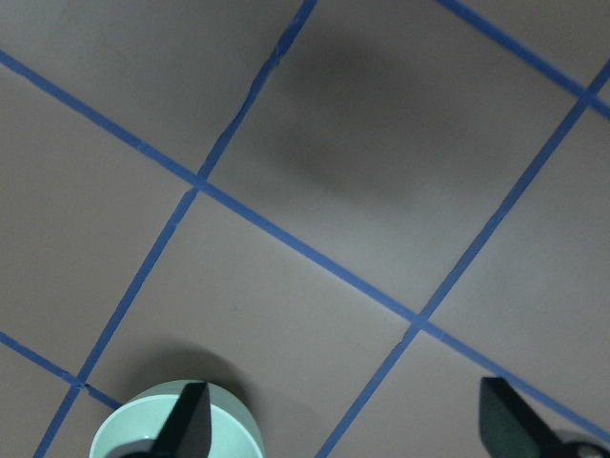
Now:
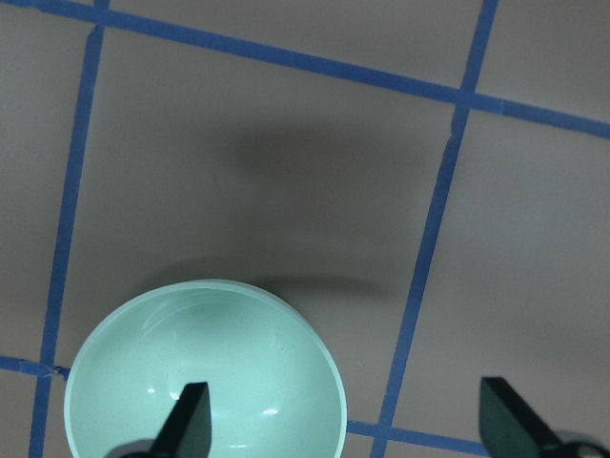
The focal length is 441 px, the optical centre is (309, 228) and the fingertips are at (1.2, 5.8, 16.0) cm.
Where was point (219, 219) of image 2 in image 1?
[230, 332]
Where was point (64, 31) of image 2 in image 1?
[169, 183]
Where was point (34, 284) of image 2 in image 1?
[91, 328]
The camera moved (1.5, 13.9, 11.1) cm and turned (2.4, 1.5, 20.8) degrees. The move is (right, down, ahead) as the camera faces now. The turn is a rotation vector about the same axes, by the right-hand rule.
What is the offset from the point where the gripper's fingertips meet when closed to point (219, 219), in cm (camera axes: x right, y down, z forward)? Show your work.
Same point in image 1: (230, 332)
Lens distortion: small
Without the rotation = (230, 332) rotated by (-2.4, -1.5, -20.8) degrees = (263, 376)
Disparity in y = 376 - 219 = 157 px
Pixels from centre = 376 - 228 = 148 px
Depth = (focal length * move down - pixels from centre * move ahead) / disparity = (441 * 13.9 - 148 * 11.1) / 157 = (6129.9 - 1642.8) / 157 = 4487.1 / 157 = 28.6 cm
Right of the camera = (x - centre x) * depth / focal length = (219 - 309) * 28.6 / 441 = -5.8 cm
Down from the camera = (y - centre y) * depth / focal length = (219 - 228) * 28.6 / 441 = -0.6 cm
From the fingertips = (right, down, depth) - fingertips = (-5.8, -0.6, 28.6) - (1.2, 5.8, 16.0) = (-7.0, -6.4, 12.6) cm
If I closed now, would that point be between the fingertips? no
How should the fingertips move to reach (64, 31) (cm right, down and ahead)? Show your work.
Same point in image 1: (169, 183)
Lens distortion: small
Without the rotation = (169, 183) rotated by (-2.4, -1.5, -20.8) degrees = (153, 256)
Disparity in y = 256 - 31 = 225 px
Pixels from centre = 256 - 228 = 28 px
Depth = (focal length * move down - pixels from centre * move ahead) / disparity = (441 * 13.9 - 28 * 11.1) / 225 = (6129.9 - 310.8) / 225 = 5819.1 / 225 = 25.9 cm
Right of the camera = (x - centre x) * depth / focal length = (64 - 309) * 25.9 / 441 = -14.4 cm
Down from the camera = (y - centre y) * depth / focal length = (31 - 228) * 25.9 / 441 = -11.6 cm
From the fingertips = (right, down, depth) - fingertips = (-14.4, -11.6, 25.9) - (1.2, 5.8, 16.0) = (-15.6, -17.4, 9.9) cm
If I closed now, would that point be between the fingertips? no
